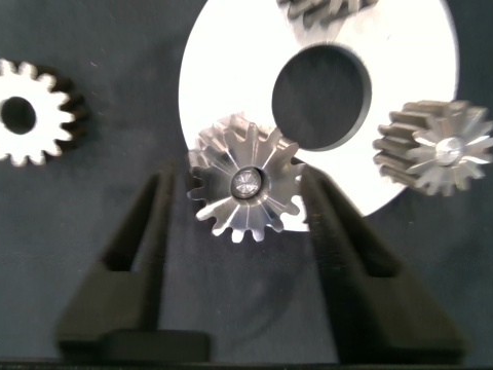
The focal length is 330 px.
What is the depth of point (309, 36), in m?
0.155
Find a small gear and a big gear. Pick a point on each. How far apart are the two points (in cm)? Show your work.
Small gear: pixel (19, 111), depth ~ 13.8 cm
Big gear: pixel (241, 185), depth ~ 13.1 cm
Gap in the image plane ~ 9.7 cm
Depth gap = 13.8 - 13.1 = 0.7 cm
Straight-line distance = sqrt(gap in the image plane**2 + depth gap**2) = sqrt(9.7**2 + 0.7**2) = 9.7 cm
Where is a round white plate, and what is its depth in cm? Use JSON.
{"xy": [402, 67], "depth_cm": 16.4}
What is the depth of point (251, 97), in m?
0.160
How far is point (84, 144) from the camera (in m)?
0.161
